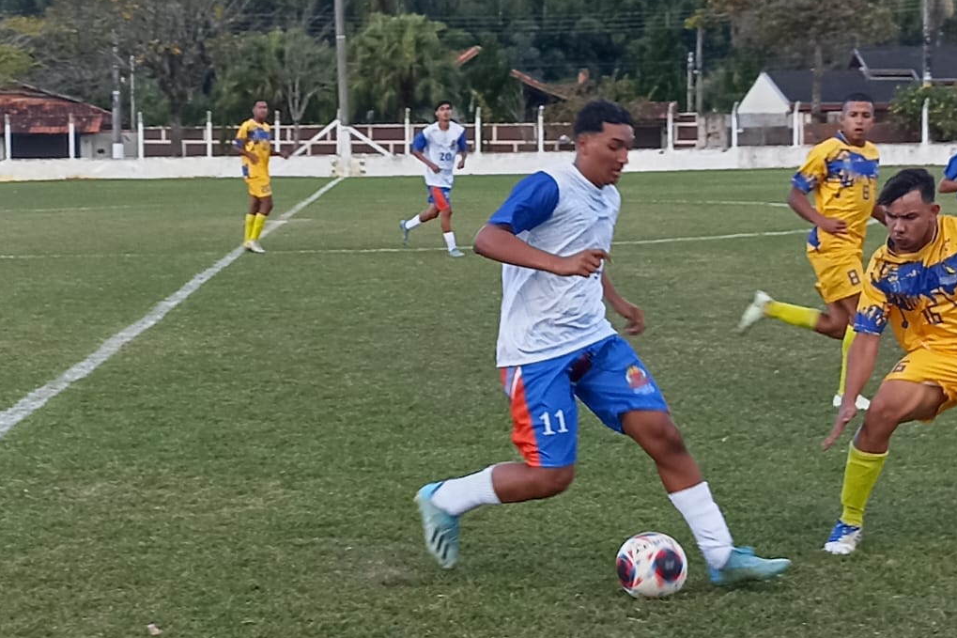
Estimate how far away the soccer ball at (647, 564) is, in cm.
523.0
